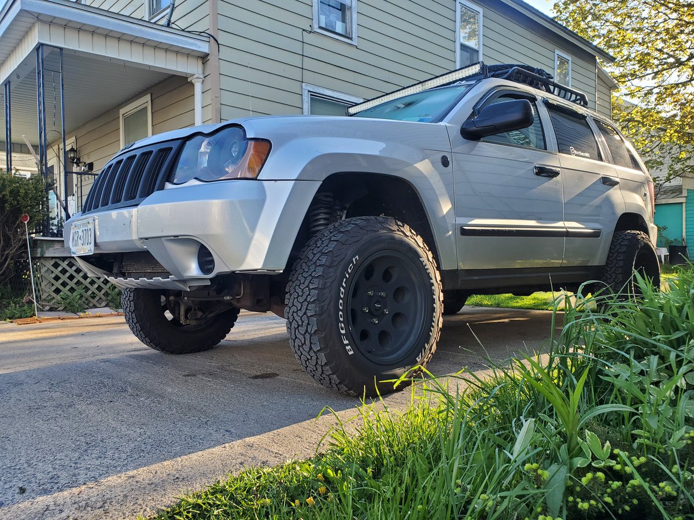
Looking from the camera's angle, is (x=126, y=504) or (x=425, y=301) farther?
(x=425, y=301)

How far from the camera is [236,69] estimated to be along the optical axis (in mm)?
7645

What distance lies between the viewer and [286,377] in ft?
9.96

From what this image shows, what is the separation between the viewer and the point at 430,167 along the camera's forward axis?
2.91m

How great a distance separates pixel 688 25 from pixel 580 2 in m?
3.48

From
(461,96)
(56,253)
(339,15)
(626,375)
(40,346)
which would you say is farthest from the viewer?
(339,15)

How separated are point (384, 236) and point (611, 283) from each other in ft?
8.89

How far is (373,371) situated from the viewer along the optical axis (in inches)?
96.0

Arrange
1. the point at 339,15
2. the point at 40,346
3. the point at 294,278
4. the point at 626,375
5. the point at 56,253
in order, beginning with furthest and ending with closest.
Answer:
the point at 339,15, the point at 56,253, the point at 40,346, the point at 294,278, the point at 626,375

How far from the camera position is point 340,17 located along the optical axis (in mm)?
9141

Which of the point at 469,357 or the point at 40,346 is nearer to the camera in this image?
the point at 469,357

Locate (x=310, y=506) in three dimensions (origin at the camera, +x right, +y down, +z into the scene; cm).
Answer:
(-9, 62, 132)

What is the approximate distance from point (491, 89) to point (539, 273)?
132cm

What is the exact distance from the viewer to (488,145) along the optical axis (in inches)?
131

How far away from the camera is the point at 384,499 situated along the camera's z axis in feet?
3.96

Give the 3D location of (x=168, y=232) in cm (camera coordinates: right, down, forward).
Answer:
(-82, -13, 242)

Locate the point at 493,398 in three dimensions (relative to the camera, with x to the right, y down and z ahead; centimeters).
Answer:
(46, 44, 167)

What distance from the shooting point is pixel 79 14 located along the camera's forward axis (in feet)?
21.5

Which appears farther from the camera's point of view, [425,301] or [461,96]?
[461,96]

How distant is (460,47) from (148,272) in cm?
1031

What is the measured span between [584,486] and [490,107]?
244cm

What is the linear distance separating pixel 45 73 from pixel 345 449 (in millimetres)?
9284

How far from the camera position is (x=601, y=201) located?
4.27m
